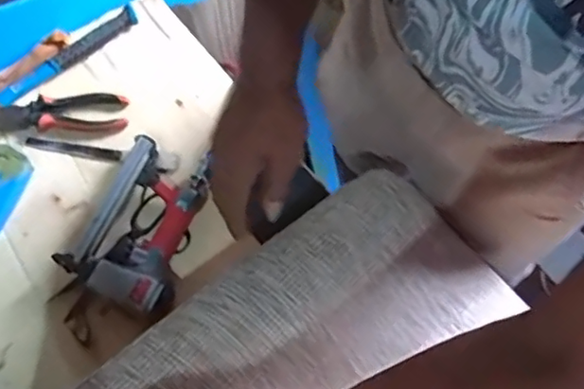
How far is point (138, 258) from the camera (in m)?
0.706
